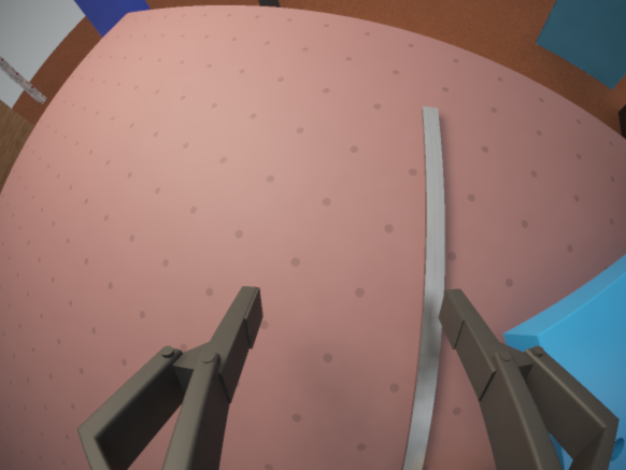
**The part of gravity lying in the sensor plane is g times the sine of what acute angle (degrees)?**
18

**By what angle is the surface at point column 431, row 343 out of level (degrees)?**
0

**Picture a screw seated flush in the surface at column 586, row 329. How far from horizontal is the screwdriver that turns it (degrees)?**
90

